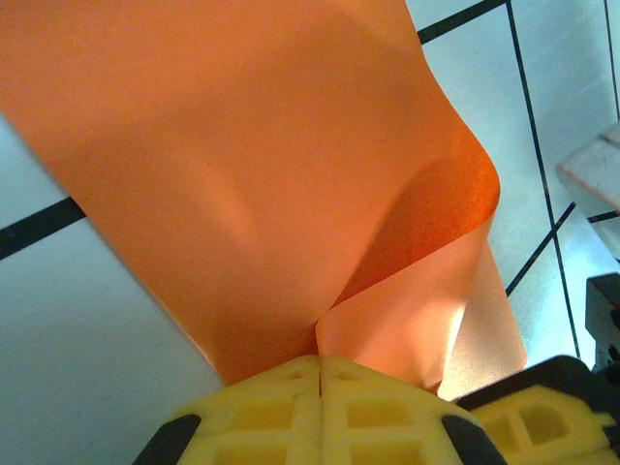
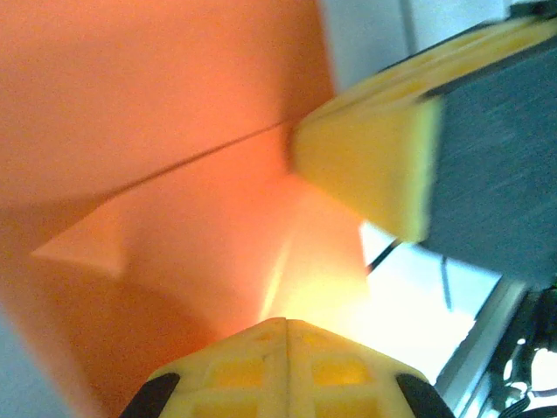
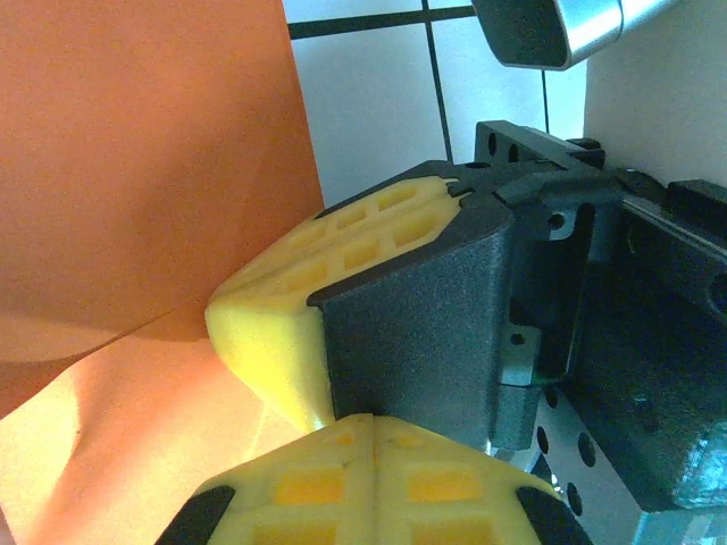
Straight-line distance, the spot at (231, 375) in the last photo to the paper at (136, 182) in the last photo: 5.2 cm.
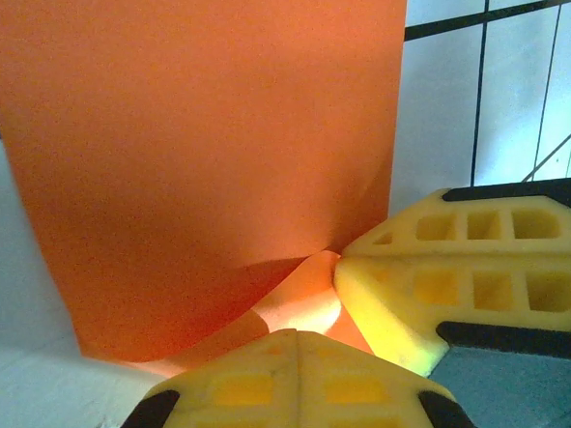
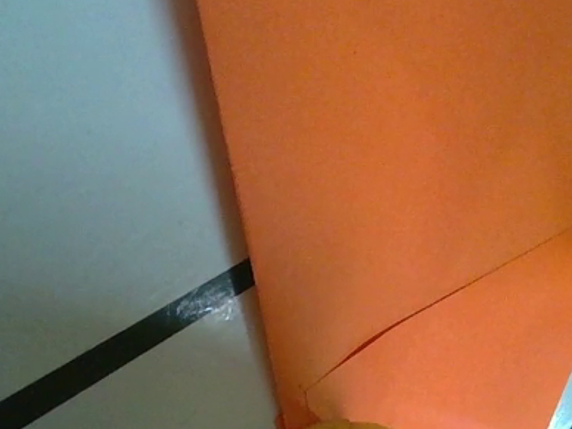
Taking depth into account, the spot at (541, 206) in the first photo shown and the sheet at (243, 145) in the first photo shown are 14.2 cm apart.
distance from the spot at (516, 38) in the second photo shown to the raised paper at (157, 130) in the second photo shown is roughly 8.2 cm
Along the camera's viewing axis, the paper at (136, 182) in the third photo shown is 9.4 cm out.
